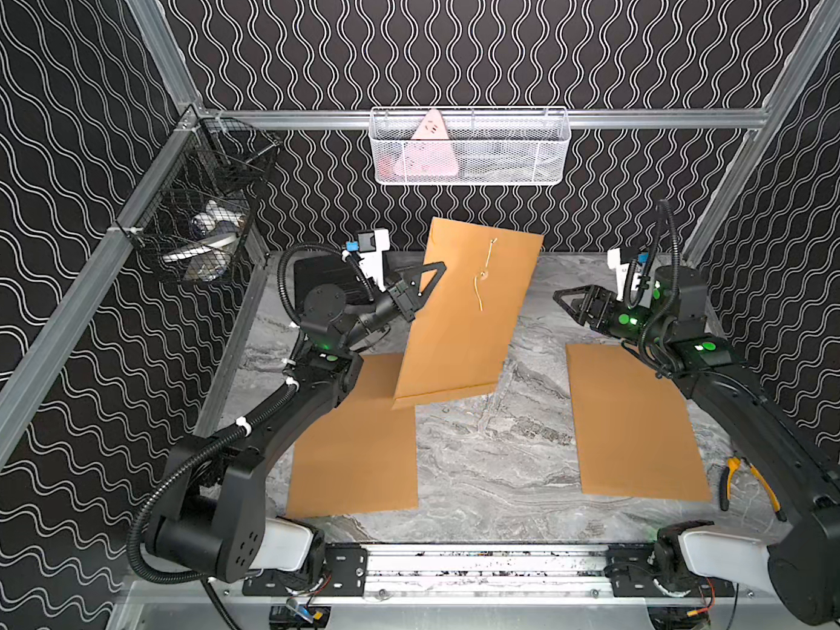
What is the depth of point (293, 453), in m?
0.89
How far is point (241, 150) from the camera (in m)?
1.02
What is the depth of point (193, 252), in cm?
74.5
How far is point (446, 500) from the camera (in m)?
0.84
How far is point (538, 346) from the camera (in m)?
1.05
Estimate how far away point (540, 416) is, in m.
0.94
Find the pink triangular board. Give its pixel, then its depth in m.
(429, 153), 0.879 m
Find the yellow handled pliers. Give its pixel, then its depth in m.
(724, 498), 0.820 m
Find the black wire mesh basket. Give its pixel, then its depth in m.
(192, 221), 0.856 m
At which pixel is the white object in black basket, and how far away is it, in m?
(215, 229), 0.882 m
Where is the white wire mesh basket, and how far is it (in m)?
(535, 148), 0.872 m
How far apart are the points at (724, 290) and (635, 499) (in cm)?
59.7
